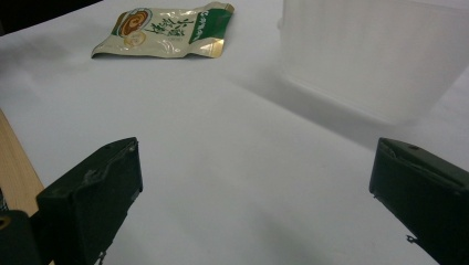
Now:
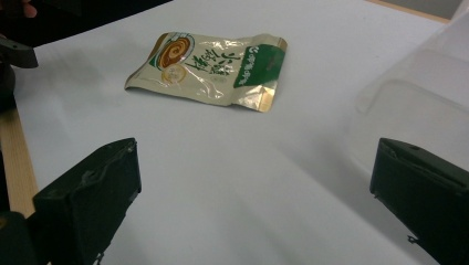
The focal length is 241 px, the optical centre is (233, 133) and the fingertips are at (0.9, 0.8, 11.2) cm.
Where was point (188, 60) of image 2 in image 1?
[147, 26]
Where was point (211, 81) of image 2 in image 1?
[169, 41]
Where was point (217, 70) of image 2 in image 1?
[174, 33]
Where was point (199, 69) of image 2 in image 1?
[157, 33]
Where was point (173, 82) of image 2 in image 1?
[134, 45]
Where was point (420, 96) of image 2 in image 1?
out of view
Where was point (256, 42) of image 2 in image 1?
[206, 9]
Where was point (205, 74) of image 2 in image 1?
[163, 36]
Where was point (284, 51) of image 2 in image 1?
[231, 13]
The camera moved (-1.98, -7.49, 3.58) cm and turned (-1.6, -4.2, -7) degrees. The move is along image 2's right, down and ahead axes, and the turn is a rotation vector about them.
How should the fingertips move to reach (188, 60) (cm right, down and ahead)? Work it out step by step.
Same point in image 1: (147, 26)
Lens distortion: small
Without the rotation = (147, 26) rotated by (1.6, 4.2, 7) degrees = (179, 12)
Parallax in y = 12 − 60 = -48 px
Pixels from centre = 12 − 133 = -121 px
Depth = (focal length × move down − pixels from centre × move ahead) ÷ parallax = (241 × (-7.49) − (-121) × 3.58) ÷ (-48) = (-1805.09 − (-433.18)) ÷ (-48) = -1371.91 ÷ (-48) = 28.6 cm
Right of the camera = (x − centre x) × depth ÷ focal length = (188 − 233) × 28.6 ÷ 241 = -5.3 cm
Down from the camera = (y − centre y) × depth ÷ focal length = (60 − 133) × 28.6 ÷ 241 = -8.7 cm
From the fingertips = (right, down, depth) − fingertips = (-5.3, -8.7, 28.6) − (0.9, 0.8, 11.2) = (-6.2, -9.5, 17.4) cm
Between the fingers? no
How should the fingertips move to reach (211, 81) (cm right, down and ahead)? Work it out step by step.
Same point in image 1: (169, 41)
Lens distortion: small
Without the rotation = (169, 41) rotated by (1.6, 4.2, 7) degrees = (199, 29)
Parallax in y = 29 − 81 = -52 px
Pixels from centre = 29 − 133 = -104 px
Depth = (focal length × move down − pixels from centre × move ahead) ÷ parallax = (241 × (-7.49) − (-104) × 3.58) ÷ (-52) = (-1805.09 − (-372.32)) ÷ (-52) = -1432.77 ÷ (-52) = 27.6 cm
Right of the camera = (x − centre x) × depth ÷ focal length = (211 − 233) × 27.6 ÷ 241 = -2.5 cm
Down from the camera = (y − centre y) × depth ÷ focal length = (81 − 133) × 27.6 ÷ 241 = -6.0 cm
From the fingertips = (right, down, depth) − fingertips = (-2.5, -6.0, 27.6) − (0.9, 0.8, 11.2) = (-3.4, -6.8, 16.4) cm
Between the fingers? no
